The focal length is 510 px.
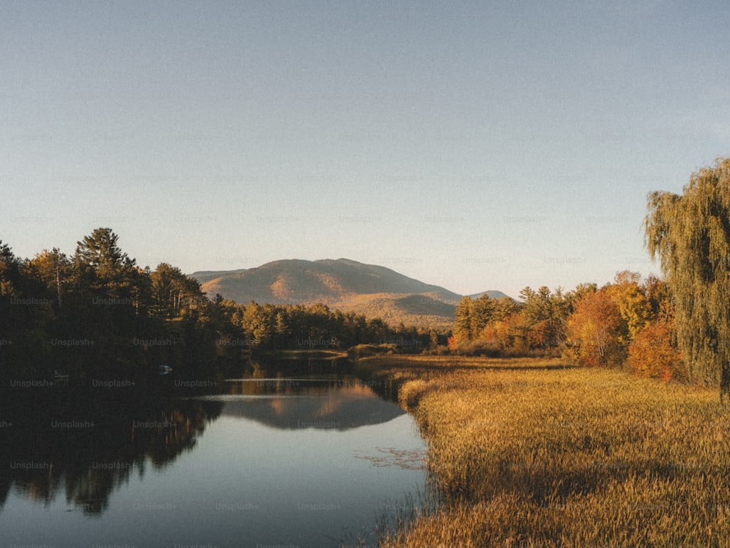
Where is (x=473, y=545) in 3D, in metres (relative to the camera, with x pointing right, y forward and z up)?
(2.41, 11.43, -6.03)

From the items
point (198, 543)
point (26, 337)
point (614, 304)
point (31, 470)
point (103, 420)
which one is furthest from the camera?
point (614, 304)

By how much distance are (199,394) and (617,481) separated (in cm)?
4295

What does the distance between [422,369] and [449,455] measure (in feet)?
152

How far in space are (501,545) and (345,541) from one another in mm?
5685

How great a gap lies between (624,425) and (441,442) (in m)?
8.54

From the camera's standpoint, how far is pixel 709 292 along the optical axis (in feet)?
77.4

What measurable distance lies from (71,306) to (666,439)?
2253 inches

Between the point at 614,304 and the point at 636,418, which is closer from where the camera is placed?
the point at 636,418

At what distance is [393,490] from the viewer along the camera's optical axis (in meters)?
20.1

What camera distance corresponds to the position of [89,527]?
16559mm

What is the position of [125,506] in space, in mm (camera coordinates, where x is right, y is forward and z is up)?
(-8698, 18514, -8435)

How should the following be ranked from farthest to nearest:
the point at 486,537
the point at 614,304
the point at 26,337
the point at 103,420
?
the point at 614,304, the point at 26,337, the point at 103,420, the point at 486,537

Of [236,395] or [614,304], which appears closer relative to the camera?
[236,395]

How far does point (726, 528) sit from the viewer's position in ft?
38.9

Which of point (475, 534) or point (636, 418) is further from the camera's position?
point (636, 418)

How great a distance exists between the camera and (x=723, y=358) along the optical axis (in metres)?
23.8

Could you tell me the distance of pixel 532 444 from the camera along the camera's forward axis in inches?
809

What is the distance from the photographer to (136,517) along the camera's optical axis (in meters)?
17.5

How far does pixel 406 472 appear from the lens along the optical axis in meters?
22.9

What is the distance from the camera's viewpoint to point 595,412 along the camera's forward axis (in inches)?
1115

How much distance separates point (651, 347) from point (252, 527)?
44686 mm

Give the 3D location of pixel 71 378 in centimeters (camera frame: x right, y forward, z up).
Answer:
(-3228, 5599, -1147)
